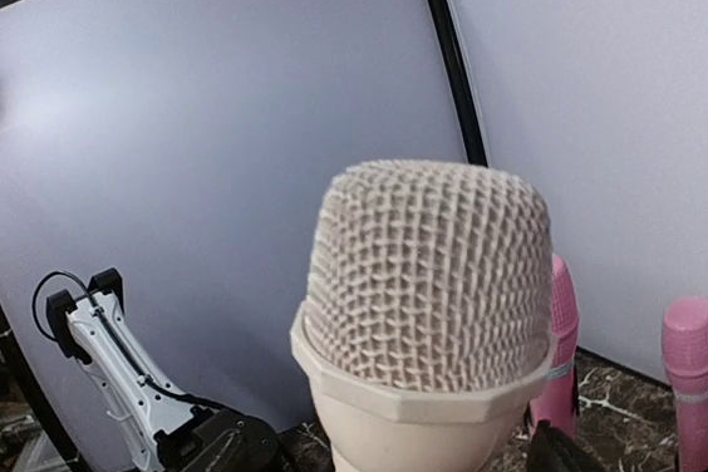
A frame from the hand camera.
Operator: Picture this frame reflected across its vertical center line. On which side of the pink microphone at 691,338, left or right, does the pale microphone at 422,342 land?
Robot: right
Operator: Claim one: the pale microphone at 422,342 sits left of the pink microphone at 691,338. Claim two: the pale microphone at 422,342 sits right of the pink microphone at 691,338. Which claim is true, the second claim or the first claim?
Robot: the first claim
